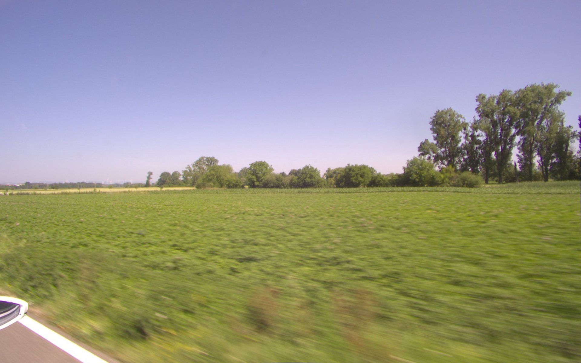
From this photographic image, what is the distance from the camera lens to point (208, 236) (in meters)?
10.1

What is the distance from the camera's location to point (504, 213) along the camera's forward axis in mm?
14791

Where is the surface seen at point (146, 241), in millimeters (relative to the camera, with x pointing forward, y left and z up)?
(8832, 4297, -1566)

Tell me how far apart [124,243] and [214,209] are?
48.4ft

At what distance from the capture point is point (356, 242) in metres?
8.33

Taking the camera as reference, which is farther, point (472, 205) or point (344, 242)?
point (472, 205)

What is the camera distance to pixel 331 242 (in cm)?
893

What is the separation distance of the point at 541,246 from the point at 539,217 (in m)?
8.06

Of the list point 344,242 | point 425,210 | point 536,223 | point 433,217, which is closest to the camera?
point 344,242

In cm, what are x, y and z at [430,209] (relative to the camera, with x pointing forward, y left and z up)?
(1954, -918, -142)

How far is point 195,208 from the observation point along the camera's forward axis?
2468 centimetres

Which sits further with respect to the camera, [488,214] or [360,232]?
[488,214]

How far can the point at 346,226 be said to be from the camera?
1119 centimetres

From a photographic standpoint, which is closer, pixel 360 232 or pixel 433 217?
pixel 360 232

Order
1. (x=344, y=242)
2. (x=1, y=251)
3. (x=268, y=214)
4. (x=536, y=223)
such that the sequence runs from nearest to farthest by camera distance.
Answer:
(x=1, y=251)
(x=344, y=242)
(x=536, y=223)
(x=268, y=214)

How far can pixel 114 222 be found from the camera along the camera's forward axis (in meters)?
14.1

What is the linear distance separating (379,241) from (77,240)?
8.18 meters

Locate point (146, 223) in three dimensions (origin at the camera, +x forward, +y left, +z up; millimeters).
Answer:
(14339, 6994, -1706)

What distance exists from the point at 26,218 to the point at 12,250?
13.4m

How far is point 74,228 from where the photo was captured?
38.3 feet

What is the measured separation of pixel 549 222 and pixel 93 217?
2174 cm

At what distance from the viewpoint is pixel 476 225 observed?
457 inches

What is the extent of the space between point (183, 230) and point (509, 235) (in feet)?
34.2
